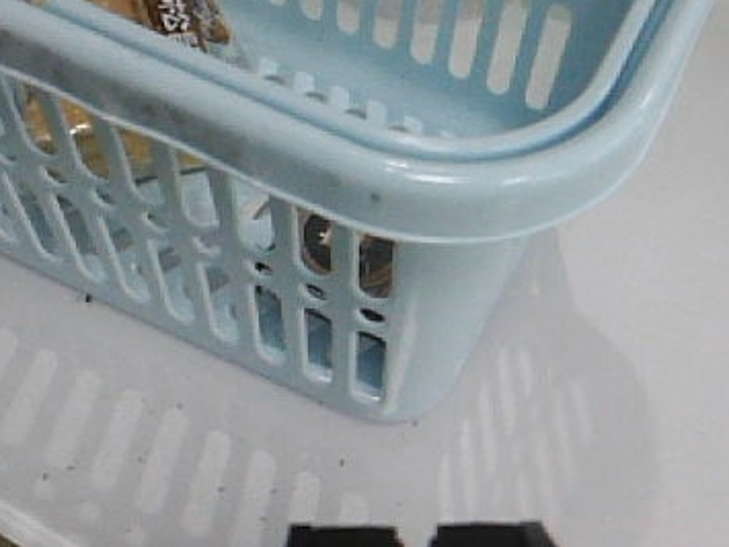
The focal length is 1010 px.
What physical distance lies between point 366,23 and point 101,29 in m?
0.238

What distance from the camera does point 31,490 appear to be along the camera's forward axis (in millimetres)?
369

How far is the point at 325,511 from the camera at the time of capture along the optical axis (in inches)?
14.58

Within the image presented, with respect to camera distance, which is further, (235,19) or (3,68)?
(235,19)

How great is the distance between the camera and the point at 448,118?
47.7 centimetres

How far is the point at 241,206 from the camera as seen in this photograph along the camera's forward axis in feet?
0.994

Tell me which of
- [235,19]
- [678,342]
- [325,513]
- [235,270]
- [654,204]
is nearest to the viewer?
[235,270]

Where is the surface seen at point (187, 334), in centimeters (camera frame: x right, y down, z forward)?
(-6.8, 2.4, 39.3)

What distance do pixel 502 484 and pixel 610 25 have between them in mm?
183

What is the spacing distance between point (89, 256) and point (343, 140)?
195mm

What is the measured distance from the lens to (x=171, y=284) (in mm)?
383

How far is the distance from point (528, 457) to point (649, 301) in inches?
3.80

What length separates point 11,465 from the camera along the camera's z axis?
374 millimetres

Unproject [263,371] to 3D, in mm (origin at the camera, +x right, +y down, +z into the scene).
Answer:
(-39, 37, 387)

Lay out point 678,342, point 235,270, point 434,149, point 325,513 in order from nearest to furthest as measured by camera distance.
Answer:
point 434,149 < point 235,270 < point 325,513 < point 678,342

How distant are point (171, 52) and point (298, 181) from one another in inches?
1.69

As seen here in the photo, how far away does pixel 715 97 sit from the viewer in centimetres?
50.9

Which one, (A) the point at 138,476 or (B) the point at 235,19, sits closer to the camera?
(A) the point at 138,476

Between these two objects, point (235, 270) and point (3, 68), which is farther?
point (235, 270)

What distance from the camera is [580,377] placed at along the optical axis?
0.410 metres

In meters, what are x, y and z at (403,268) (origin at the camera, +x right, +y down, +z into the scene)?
(0.011, -0.001, 0.279)

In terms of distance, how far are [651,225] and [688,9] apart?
210 mm

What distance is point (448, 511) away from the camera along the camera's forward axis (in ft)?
1.222
